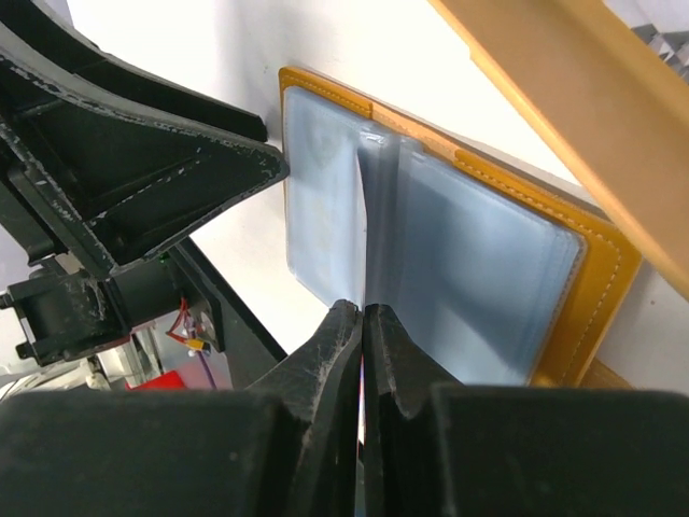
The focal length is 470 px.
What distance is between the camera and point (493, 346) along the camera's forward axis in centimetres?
14.0

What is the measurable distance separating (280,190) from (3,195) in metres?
0.120

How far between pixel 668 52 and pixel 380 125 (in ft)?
0.298

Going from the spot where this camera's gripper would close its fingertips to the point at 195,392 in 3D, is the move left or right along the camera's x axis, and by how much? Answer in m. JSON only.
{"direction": "left", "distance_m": 0.017}

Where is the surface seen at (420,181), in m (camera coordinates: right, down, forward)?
(0.024, -0.024, 0.143)

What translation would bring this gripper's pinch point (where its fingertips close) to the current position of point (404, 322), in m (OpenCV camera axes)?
(0.016, 0.006, 0.025)

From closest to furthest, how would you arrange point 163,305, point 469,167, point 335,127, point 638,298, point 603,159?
point 603,159 < point 638,298 < point 469,167 < point 335,127 < point 163,305

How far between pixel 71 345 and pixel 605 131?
459 mm

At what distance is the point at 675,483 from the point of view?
0.029 m

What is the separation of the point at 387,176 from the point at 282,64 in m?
0.089

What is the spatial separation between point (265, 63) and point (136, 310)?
337mm

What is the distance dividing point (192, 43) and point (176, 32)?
25 millimetres

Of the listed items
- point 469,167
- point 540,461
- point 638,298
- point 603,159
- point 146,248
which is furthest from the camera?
point 146,248

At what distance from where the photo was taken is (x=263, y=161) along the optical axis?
19.7 cm

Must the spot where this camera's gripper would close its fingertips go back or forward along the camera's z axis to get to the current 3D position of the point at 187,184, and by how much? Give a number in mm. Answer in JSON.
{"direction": "forward", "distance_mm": 42}

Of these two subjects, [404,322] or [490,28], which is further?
[404,322]

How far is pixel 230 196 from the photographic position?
0.200 meters

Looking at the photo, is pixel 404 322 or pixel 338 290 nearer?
pixel 404 322

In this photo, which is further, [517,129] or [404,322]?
[404,322]

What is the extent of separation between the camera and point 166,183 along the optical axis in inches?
7.37

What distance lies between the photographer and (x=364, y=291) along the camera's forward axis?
186 millimetres

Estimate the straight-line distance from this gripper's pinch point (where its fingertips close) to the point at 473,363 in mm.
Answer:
40

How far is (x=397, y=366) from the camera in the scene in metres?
0.091

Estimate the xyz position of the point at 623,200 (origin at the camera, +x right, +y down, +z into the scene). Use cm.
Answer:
(4.0, -0.8, 6.3)

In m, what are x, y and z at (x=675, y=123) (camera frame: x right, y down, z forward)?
(0.060, -0.025, 0.080)

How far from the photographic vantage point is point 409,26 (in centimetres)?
13.9

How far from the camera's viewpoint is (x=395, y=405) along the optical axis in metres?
0.069
